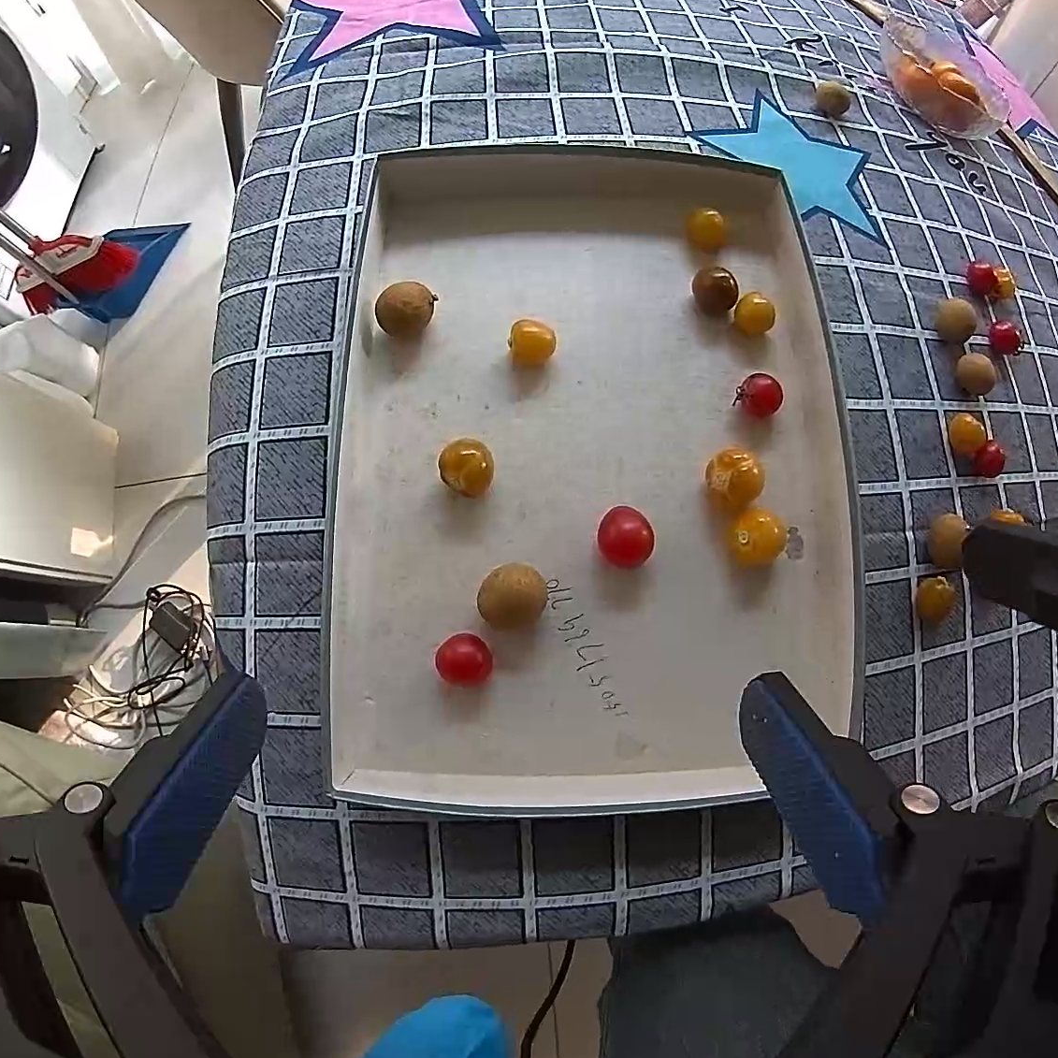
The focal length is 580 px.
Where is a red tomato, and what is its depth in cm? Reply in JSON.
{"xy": [624, 535], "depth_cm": 21.4}
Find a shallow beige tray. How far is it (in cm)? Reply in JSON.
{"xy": [608, 709], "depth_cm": 21.9}
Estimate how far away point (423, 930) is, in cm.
20.1
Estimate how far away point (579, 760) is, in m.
0.217
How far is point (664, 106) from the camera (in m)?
0.280
